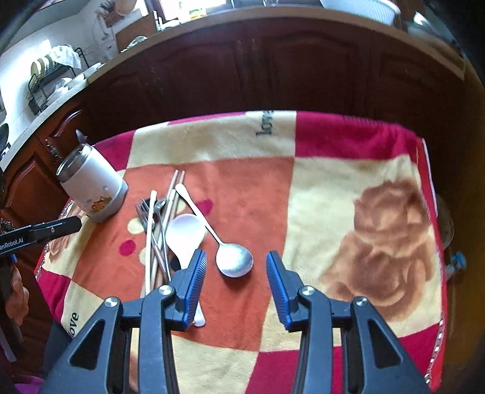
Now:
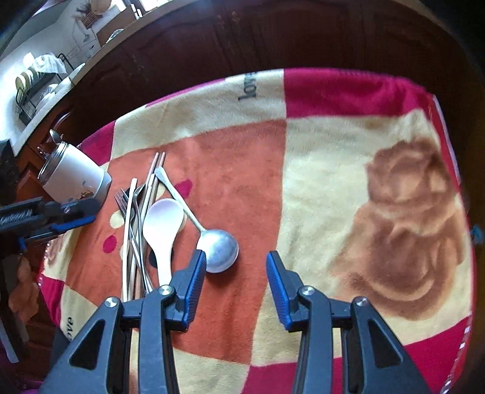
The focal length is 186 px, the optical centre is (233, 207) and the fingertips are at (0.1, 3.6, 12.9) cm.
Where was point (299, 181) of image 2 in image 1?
[302, 210]
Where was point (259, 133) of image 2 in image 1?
[271, 166]
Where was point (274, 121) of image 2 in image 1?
[284, 157]
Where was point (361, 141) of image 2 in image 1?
[353, 180]
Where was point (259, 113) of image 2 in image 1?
[272, 149]
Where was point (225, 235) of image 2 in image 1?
[241, 249]
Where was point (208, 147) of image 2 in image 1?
[226, 173]
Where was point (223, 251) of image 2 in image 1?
[240, 261]
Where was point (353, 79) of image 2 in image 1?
[354, 126]
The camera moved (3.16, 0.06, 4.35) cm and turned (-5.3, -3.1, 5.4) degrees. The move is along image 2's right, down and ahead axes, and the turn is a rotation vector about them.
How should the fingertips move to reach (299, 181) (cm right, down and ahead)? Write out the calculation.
Match in image 1: (302, 210)
Lens distortion: small
Without the rotation = (302, 210) rotated by (5.3, 3.1, -5.4) degrees = (313, 185)
Parallax in x = 313 - 299 = 14 px
Pixels from centre = 313 - 233 = 80 px
Depth = (focal length * move right - pixels from centre * move ahead) / parallax = (186 * 3.16 - 80 * 4.35) / 14 = (587.76 - 348) / 14 = 239.76 / 14 = 17.1 cm
Right of the camera ~ 6.4 cm
Down from the camera ~ -2.5 cm
Offset = (right, down, depth) - fingertips = (6.4, -2.5, 17.1) - (0.1, 3.6, 12.9) = (6.3, -6.1, 4.2) cm
If I closed now, would that point be between the fingertips? no
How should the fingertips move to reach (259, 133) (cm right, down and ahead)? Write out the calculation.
Match in image 1: (271, 166)
Lens distortion: small
Without the rotation = (271, 166) rotated by (5.3, 3.1, -5.4) degrees = (278, 143)
Parallax in x = 278 - 259 = 19 px
Pixels from centre = 278 - 233 = 45 px
Depth = (focal length * move right - pixels from centre * move ahead) / parallax = (186 * 3.16 - 45 * 4.35) / 19 = (587.76 - 195.75) / 19 = 392.01 / 19 = 20.6 cm
Right of the camera ~ 3.1 cm
Down from the camera ~ -8.8 cm
Offset = (right, down, depth) - fingertips = (3.1, -8.8, 20.6) - (0.1, 3.6, 12.9) = (3.0, -12.4, 7.7) cm
If I closed now, would that point be between the fingertips? no
